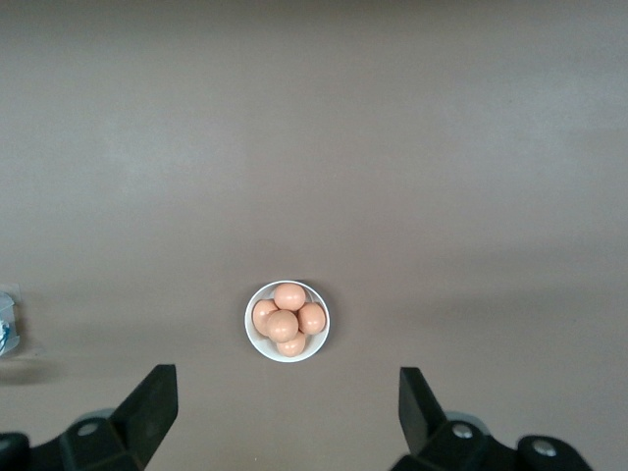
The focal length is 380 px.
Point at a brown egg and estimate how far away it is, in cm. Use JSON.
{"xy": [310, 316], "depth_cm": 52.3}
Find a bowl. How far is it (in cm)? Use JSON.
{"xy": [265, 345], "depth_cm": 54.2}
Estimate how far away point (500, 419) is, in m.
0.58
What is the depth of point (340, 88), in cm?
52.7
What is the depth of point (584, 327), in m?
0.56
